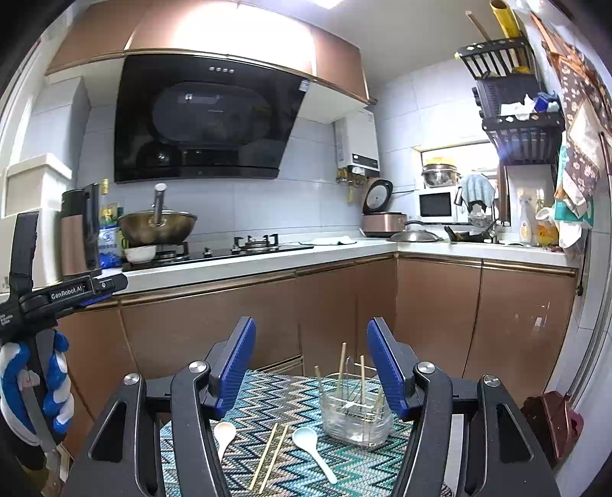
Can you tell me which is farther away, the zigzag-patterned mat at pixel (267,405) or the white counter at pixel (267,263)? the white counter
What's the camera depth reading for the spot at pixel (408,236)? approximately 113.9 centimeters
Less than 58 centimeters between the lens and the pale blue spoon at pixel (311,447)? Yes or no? yes
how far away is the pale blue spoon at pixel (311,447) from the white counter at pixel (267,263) approximately 52.3 centimeters
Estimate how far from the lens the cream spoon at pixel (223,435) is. approximately 37.3 centimeters
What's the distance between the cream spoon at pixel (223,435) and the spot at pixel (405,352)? approximately 49.0 centimeters
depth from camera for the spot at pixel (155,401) approximately 6.4 centimeters
